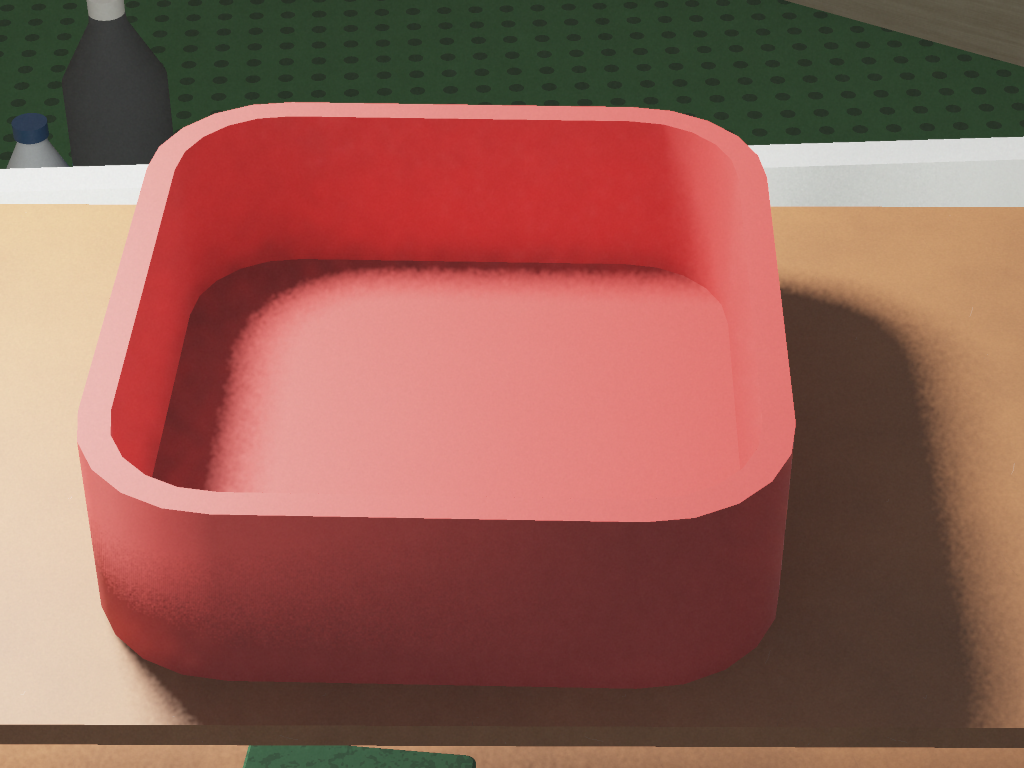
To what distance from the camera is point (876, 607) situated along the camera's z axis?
51.1cm

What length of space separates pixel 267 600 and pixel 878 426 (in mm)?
168

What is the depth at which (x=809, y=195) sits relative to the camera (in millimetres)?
1079

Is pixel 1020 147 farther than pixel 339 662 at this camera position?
Yes

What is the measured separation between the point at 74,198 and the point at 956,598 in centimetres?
63.4

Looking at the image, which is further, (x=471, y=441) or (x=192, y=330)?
(x=192, y=330)

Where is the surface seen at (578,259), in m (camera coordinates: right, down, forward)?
(0.018, -0.033, 0.612)

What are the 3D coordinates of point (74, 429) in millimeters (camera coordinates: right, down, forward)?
(-107, 11, 561)

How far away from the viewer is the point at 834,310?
0.601m

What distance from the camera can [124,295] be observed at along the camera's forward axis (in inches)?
20.64

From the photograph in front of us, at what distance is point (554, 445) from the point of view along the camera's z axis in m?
0.552

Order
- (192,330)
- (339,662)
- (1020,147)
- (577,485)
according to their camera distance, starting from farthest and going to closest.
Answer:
(1020,147), (192,330), (577,485), (339,662)

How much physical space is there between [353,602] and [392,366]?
0.111 m

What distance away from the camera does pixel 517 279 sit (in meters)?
0.607

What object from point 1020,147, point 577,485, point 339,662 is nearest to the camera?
point 339,662

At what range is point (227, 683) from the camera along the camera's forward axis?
49.2cm

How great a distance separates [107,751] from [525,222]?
0.262 m

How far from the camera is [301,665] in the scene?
19.27 inches

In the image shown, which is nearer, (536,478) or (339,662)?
(339,662)

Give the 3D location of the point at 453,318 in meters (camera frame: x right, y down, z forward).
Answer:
(-0.015, -0.017, 0.593)

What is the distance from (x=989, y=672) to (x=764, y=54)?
3180mm

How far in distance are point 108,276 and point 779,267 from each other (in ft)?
0.592

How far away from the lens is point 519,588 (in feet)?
1.556
